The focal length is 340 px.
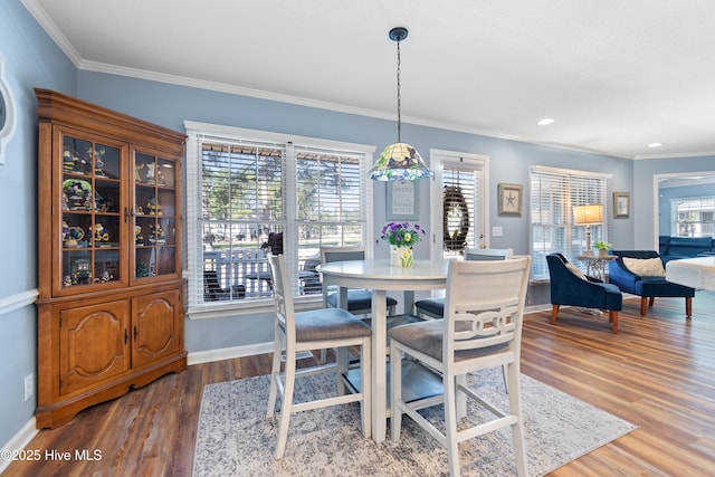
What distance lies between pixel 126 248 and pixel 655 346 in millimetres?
4701

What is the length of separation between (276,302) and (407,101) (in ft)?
8.16

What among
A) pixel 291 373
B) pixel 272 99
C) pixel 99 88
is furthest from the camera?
pixel 272 99

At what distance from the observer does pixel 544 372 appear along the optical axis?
106 inches

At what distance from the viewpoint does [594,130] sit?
4340mm

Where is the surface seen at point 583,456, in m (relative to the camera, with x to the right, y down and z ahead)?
(1.13, 1.09, 1.67)

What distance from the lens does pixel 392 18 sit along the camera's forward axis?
2.08 meters

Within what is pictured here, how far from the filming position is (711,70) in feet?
9.07

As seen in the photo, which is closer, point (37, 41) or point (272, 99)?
point (37, 41)

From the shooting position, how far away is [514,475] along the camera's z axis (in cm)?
154

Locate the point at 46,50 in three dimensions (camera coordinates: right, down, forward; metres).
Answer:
(-1.98, -1.19, 2.13)

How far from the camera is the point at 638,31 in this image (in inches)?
87.4

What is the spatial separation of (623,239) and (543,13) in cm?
519

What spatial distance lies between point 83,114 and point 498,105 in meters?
3.55

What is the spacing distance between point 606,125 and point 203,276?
4928 mm

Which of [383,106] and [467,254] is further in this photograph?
[383,106]

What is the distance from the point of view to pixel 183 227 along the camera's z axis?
2.88 meters

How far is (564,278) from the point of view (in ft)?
13.3

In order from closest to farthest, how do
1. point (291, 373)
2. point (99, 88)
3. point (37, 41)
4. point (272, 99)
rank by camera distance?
1. point (291, 373)
2. point (37, 41)
3. point (99, 88)
4. point (272, 99)

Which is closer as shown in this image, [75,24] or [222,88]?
[75,24]

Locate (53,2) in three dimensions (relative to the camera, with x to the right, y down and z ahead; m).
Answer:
(-1.78, -1.38, 1.96)

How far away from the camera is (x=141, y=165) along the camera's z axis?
2477 millimetres

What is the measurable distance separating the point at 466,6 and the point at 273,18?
1171mm
